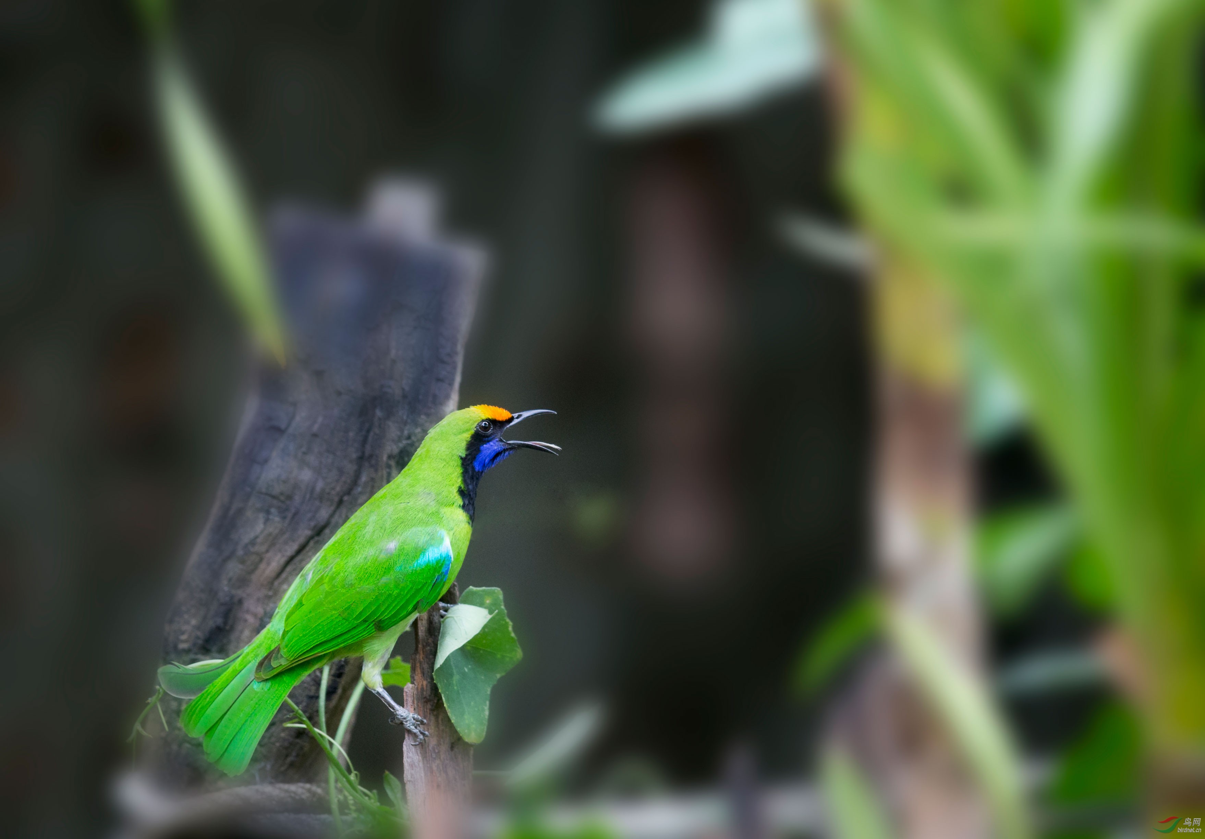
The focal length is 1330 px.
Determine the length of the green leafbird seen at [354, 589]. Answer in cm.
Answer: 16.3 centimetres.
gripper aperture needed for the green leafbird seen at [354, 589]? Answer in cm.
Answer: 6.8 centimetres.
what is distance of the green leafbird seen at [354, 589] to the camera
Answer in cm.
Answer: 45.4 centimetres.
